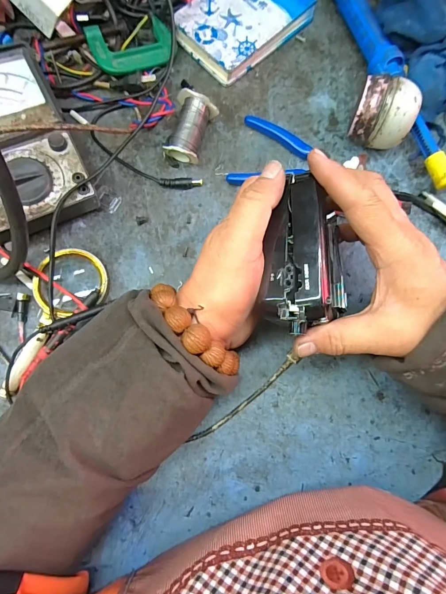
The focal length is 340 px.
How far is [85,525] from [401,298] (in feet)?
0.844

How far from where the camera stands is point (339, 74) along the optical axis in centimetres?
39.2

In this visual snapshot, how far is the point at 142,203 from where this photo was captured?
1.180 ft

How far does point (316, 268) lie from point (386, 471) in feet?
0.672

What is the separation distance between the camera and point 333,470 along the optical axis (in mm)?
298

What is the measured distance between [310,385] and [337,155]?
247 millimetres

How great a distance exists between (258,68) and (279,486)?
0.446m

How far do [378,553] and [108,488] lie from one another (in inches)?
6.43

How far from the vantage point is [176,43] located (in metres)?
0.392

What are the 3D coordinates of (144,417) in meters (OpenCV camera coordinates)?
(-0.050, 0.076, 0.212)

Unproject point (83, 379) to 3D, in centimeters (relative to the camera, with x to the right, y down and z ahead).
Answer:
(-8.9, 5.3, 21.6)

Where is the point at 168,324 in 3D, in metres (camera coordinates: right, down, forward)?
(-0.034, 0.017, 0.211)

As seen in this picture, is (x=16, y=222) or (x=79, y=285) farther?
(x=79, y=285)

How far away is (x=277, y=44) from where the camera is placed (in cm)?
39.1

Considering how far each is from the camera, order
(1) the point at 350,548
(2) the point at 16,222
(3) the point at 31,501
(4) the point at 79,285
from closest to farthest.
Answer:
(1) the point at 350,548
(3) the point at 31,501
(2) the point at 16,222
(4) the point at 79,285

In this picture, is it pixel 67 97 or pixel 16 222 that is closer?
pixel 16 222

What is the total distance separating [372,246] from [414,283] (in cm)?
3.6

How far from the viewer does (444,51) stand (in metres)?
0.361

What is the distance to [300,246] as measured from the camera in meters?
0.227

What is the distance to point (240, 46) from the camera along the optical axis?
14.68 inches

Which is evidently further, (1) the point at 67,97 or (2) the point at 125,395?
(1) the point at 67,97

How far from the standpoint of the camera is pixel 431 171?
34.1 centimetres

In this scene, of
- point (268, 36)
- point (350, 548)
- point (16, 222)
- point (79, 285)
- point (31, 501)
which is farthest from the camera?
point (268, 36)
